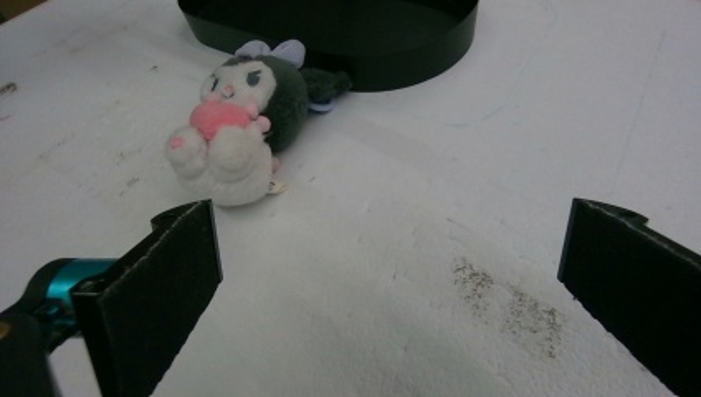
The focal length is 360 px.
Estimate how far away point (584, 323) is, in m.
0.150
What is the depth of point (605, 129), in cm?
20.9
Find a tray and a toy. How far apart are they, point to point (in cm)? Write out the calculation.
Tray: pixel (331, 33), depth ≈ 31.7 cm
Toy: pixel (235, 124), depth ≈ 18.4 cm
Offset across the image ≈ 11.6 cm
Depth offset = 31.7 - 18.4 = 13.3 cm
Straight-line distance = sqrt(offset across the image^2 + depth offset^2) = sqrt(11.6^2 + 13.3^2) = 17.6 cm
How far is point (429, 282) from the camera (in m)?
0.171
